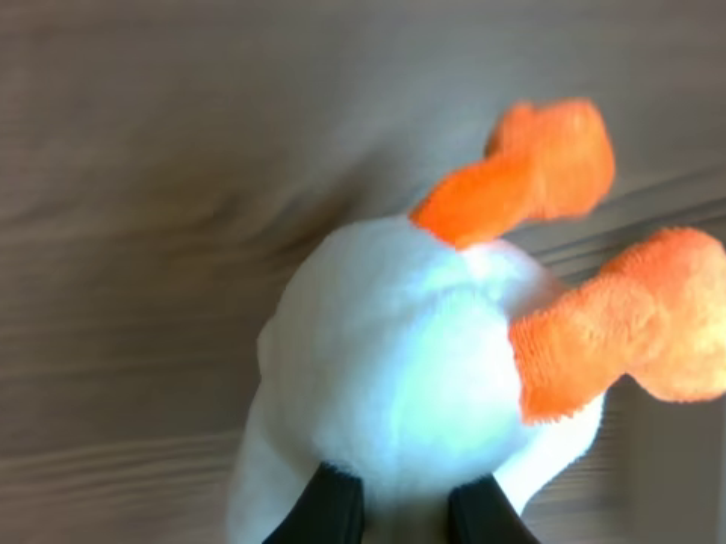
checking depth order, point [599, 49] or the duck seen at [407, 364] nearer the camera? duck seen at [407, 364]
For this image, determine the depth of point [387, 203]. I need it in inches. 9.8
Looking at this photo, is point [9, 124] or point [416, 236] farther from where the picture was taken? point [9, 124]
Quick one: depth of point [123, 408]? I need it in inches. 10.2
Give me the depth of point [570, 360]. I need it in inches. 2.9
